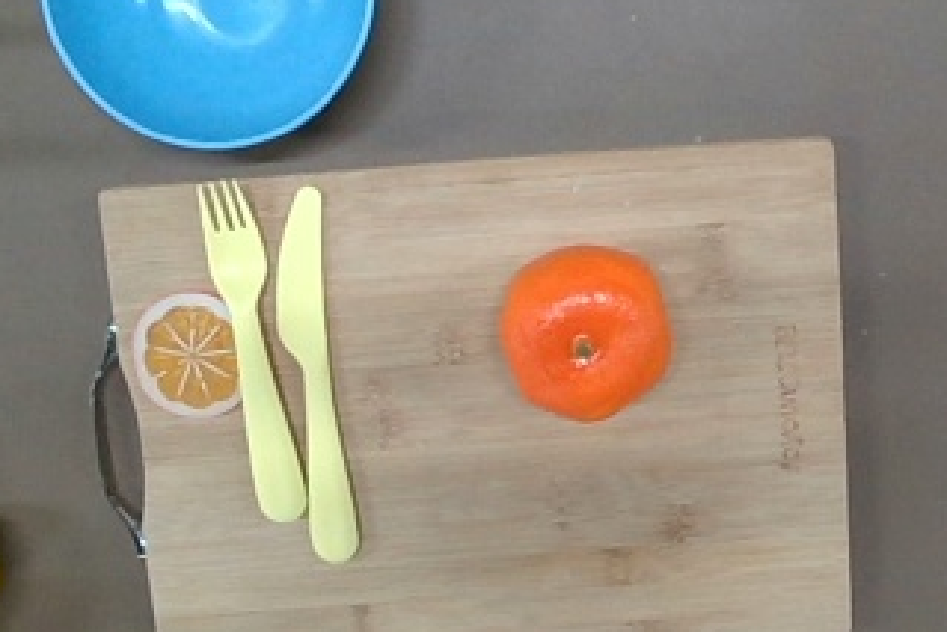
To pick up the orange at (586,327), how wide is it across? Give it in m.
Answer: 0.069 metres
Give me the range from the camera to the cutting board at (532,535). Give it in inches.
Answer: 21.2 inches
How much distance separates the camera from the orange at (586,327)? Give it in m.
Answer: 0.467 metres
